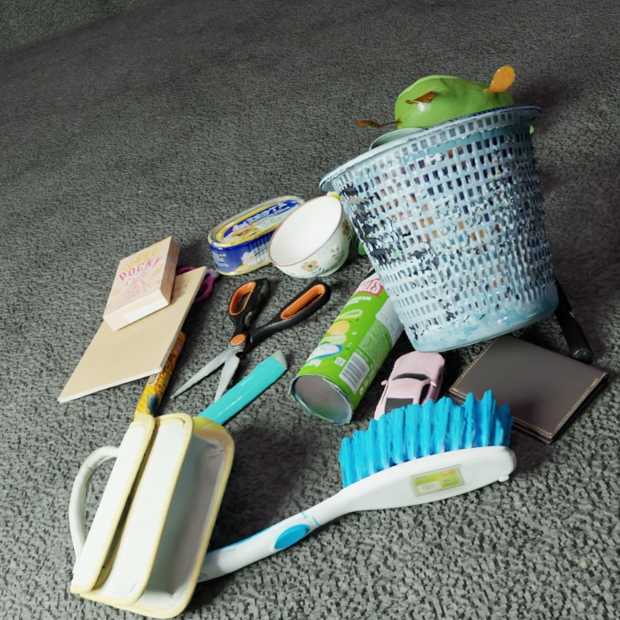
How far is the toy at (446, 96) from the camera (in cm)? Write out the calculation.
Opposite edges: (393, 110), (515, 78)
Physical span across the line of sight ≈ 17.5 cm
Span in pixels = sqrt((515 - 393)^2 + (110 - 78)^2) = 126 px
Focal length ≈ 820 px
Depth = focal length * physical span / span in pixels = 820 * 17.5 / 126 = 113.9 cm
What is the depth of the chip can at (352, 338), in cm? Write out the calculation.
Opposite edges: (385, 290), (308, 415)
Physical span across the line of sight ≈ 15.6 cm
Span in pixels = sqrt((385 - 308)^2 + (415 - 290)^2) = 147 px
Depth = focal length * physical span / span in pixels = 820 * 15.6 / 147 = 87.0 cm
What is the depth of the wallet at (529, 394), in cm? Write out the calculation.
Opposite edges: (450, 392), (607, 374)
Physical span across the line of sight ≈ 15.1 cm
Span in pixels = sqrt((607 - 450)^2 + (392 - 374)^2) = 158 px
Depth = focal length * physical span / span in pixels = 820 * 15.1 / 158 = 78.4 cm
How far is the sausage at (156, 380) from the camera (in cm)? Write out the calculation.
Opposite edges: (180, 331), (143, 415)
Physical span across the line of sight ≈ 10.5 cm
Span in pixels = sqrt((180 - 143)^2 + (415 - 331)^2) = 92 px
Depth = focal length * physical span / span in pixels = 820 * 10.5 / 92 = 93.6 cm
